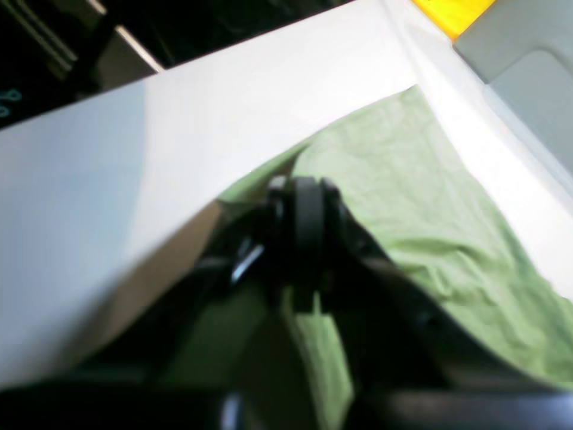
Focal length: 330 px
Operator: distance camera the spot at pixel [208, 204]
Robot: 25cm
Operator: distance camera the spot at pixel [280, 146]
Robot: 32cm
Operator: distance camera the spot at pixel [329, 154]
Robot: 34cm
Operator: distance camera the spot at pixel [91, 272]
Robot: 20cm
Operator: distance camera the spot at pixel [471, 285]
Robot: 34cm
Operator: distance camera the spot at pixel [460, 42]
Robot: 60cm
